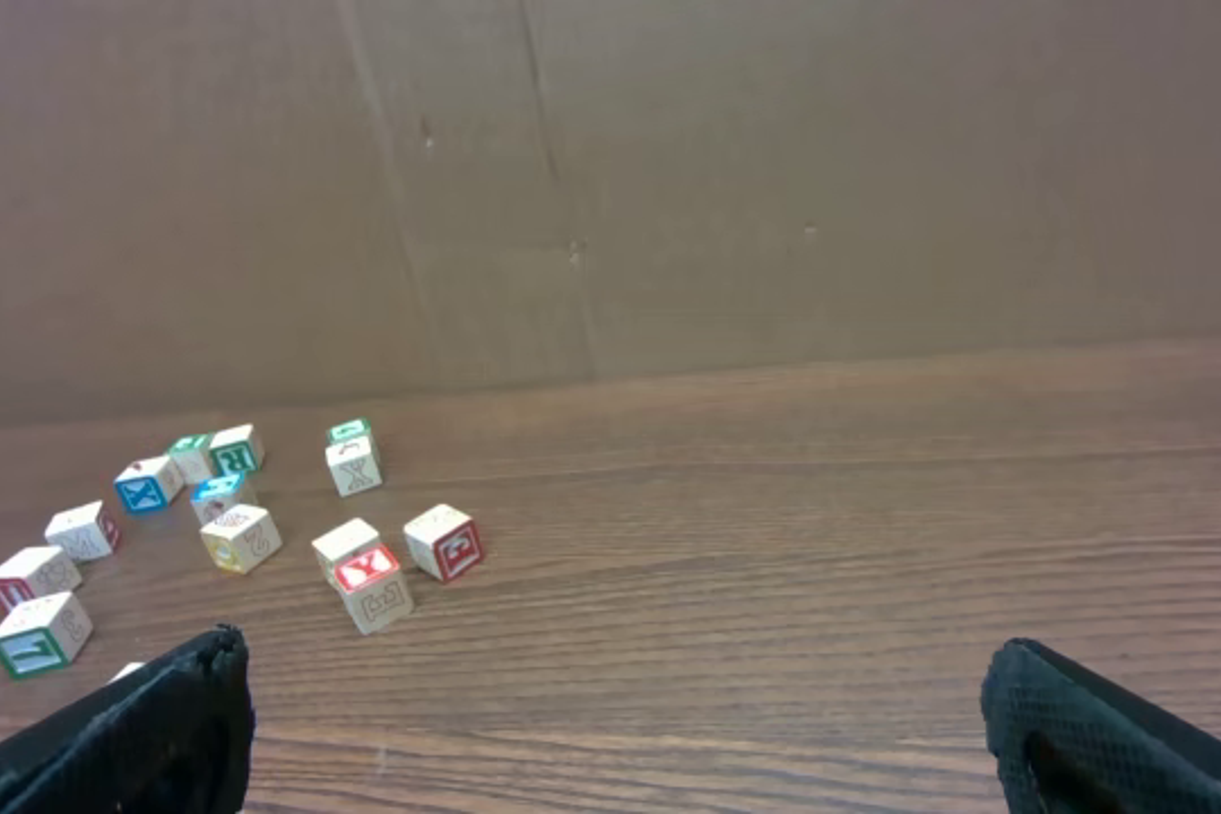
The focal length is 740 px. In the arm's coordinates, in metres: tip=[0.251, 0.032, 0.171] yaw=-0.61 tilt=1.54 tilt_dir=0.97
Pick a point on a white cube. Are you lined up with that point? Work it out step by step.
White cube: at (243, 539)
Going straight down, the gripper lands: below the image
Gap right in the image ≈ -0.277 m
Gap up in the image ≈ 0.299 m
Image right, in the arm's axes = (cos(yaw), sin(yaw)) = (cos(-0.61), sin(-0.61)) = (0.820, -0.573)
Image up, in the arm's axes = (-sin(yaw), cos(yaw)) = (0.573, 0.820)
Move = gap right × image right + gap up × image up = -0.277 × (0.820, -0.573) + 0.299 × (0.573, 0.820) = (-0.056, 0.404) m
Target = tip + move = (0.251, 0.032) + (-0.056, 0.404) = (0.195, 0.436) m
Length of the move = √((-0.056)² + 0.404²) = 0.408 m
Lined up (within 0.02 m)? 0.408 ≥ 0.02, so no
